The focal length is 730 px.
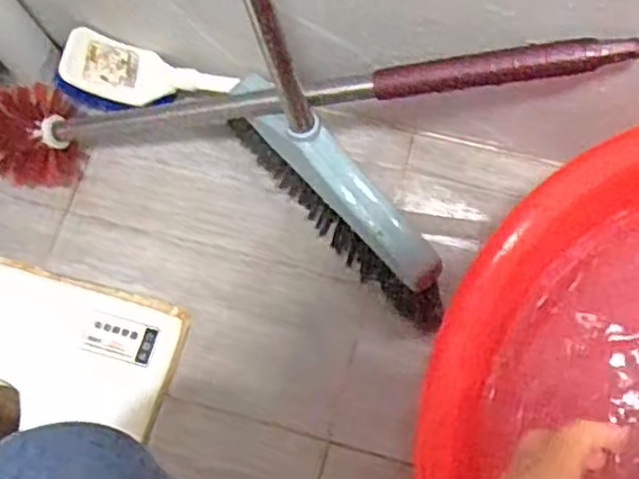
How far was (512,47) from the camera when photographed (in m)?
0.505

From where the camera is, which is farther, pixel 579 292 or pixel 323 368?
pixel 323 368

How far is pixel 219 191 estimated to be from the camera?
68.9cm

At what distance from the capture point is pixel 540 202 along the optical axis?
478 mm

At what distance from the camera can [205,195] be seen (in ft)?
2.263

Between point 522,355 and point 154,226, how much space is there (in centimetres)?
35.6

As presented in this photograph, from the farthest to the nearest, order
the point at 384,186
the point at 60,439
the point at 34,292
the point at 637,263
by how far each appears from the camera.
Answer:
1. the point at 34,292
2. the point at 384,186
3. the point at 637,263
4. the point at 60,439

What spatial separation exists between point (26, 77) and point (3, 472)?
0.470 metres

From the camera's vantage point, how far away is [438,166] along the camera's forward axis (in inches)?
26.39

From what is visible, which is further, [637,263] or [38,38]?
[38,38]

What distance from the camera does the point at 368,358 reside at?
2.057ft

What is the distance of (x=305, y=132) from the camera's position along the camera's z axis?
0.555 metres

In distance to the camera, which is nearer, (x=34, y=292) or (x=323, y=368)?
(x=323, y=368)

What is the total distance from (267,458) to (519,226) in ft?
0.969

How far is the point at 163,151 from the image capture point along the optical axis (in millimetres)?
696

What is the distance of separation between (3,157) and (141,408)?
0.803 feet

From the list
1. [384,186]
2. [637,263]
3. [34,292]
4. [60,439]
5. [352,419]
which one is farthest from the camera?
[34,292]

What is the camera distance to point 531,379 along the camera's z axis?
1.648 ft

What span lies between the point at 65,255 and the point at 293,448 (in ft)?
0.904

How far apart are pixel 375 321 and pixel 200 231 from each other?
183 millimetres

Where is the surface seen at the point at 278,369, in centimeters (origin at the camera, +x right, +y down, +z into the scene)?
(-3.6, 11.4, 64.0)

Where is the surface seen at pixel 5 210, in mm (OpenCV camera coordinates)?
(-285, -26, 674)

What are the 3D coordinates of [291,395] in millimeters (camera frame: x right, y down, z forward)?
(-24, 135, 631)
